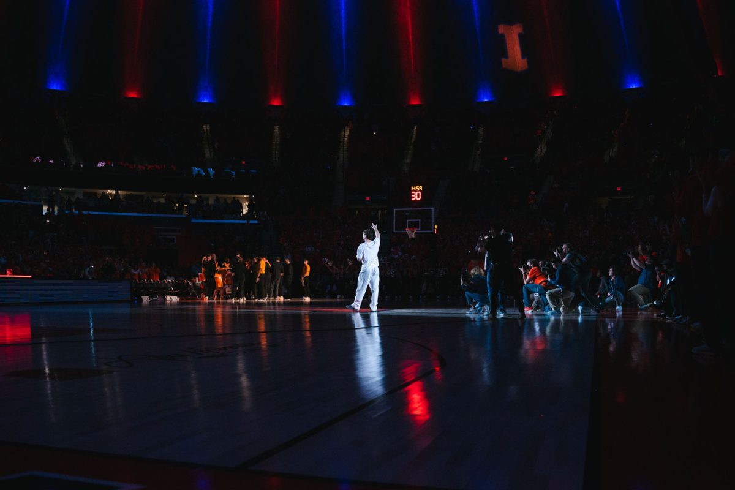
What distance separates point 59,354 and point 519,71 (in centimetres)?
3702

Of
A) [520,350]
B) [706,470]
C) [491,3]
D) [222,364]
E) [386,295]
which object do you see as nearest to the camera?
[706,470]

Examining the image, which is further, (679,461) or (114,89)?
(114,89)

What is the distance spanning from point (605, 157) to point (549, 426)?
127 feet

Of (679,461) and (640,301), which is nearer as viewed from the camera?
(679,461)

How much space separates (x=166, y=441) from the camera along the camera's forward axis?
2.73 metres

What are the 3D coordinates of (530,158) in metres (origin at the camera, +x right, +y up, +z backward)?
(10.32, 5.50, -42.97)

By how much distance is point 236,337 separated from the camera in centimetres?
791

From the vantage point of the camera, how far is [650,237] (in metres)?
26.6

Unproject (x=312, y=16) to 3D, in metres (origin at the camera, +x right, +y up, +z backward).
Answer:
(-3.02, 12.59, -37.28)

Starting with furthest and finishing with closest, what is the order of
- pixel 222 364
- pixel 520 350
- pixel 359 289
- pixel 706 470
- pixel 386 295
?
pixel 386 295 > pixel 359 289 > pixel 520 350 > pixel 222 364 > pixel 706 470

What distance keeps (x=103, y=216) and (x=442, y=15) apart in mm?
21508

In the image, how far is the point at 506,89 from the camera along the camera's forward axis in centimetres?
4172

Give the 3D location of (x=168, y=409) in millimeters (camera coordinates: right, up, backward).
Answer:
(-1000, -827, -3406)

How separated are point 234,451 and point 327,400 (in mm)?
1150

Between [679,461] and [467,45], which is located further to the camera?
[467,45]

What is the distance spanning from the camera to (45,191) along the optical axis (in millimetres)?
38688

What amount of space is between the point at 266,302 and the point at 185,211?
19.2m

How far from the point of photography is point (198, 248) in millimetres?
36125

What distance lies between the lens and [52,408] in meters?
3.40

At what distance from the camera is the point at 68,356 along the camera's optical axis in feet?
19.2

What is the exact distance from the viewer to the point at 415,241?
107 feet

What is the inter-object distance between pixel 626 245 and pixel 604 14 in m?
15.1
